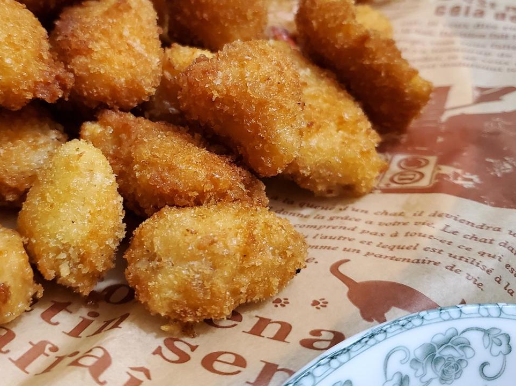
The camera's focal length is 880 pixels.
longest dimension the breaded chicken piece at column 167, row 165
I make the breaded chicken piece at column 167, row 165 about 1.9 inches.
Planning a pinch grasp on the breaded chicken piece at column 167, row 165: how wide is it?
It's about 0.9 inches across.
Let me know the depth of the breaded chicken piece at column 167, row 165.
About 8.0 inches from the camera.
